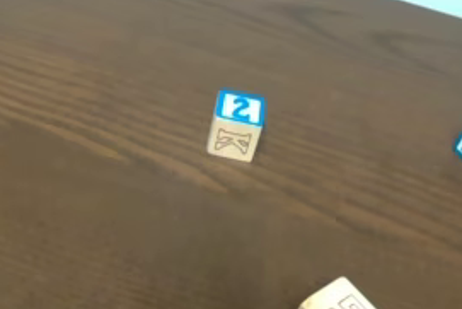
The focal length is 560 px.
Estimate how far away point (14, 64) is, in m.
0.38
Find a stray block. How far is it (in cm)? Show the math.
Pixel: (239, 108)
Edge pixels: (229, 158), (243, 95)
Size in the image = √((243 - 229)² + (158 - 95)²) = 65 px
Physical size ≈ 4.0 cm
Distance from the camera = focal length · physical size / size in the image = 560 · 4.0 / 65 = 34.5 cm
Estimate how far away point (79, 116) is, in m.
0.35
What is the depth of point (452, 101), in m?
0.45
